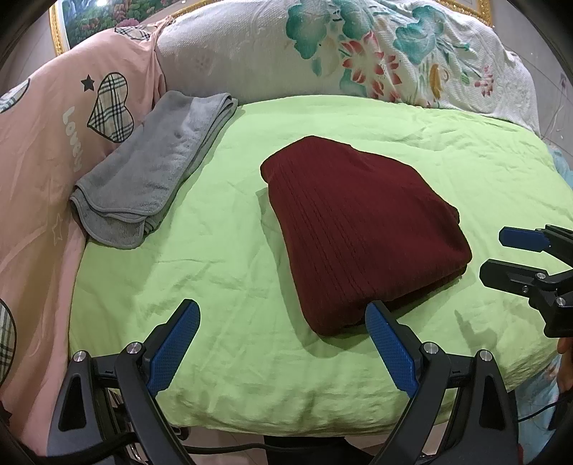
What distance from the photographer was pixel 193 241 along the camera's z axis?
0.318 m

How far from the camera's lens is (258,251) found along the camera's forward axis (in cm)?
28.8

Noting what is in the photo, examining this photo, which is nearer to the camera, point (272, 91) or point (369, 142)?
point (369, 142)

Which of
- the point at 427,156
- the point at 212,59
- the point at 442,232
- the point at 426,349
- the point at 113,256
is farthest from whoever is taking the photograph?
the point at 212,59

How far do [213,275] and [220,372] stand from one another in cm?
12.3

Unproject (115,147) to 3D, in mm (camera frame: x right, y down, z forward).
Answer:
(-443, -248, 430)

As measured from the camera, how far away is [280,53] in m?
0.442

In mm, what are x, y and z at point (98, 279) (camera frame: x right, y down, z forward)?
(-322, 71, 286)

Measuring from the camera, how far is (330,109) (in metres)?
0.492

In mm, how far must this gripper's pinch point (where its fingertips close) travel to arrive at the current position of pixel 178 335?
64

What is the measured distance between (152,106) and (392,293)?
774 mm

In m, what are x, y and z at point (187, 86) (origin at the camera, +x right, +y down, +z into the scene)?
(-0.295, -0.483, 0.524)

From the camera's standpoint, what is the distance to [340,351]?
19.7 centimetres

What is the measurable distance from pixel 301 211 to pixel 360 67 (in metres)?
0.541

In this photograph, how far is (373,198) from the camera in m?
0.232

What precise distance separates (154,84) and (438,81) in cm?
88.8

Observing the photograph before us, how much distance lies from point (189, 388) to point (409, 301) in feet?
0.876

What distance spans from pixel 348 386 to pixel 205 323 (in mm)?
174

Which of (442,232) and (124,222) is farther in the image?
(124,222)

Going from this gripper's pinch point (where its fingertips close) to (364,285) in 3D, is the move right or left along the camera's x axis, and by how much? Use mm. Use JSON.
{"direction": "right", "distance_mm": 67}

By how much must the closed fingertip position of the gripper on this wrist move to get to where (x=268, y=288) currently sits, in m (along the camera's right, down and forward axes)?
(-0.014, 0.023, 0.124)

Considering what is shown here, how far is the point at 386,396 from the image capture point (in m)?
0.162

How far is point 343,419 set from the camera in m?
0.160

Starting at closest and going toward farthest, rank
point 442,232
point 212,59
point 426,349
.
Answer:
point 426,349 → point 442,232 → point 212,59

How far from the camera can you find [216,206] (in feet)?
1.179

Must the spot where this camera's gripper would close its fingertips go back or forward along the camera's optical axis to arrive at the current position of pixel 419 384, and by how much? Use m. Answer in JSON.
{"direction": "back", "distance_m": 0.079}

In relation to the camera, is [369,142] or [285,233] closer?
[285,233]
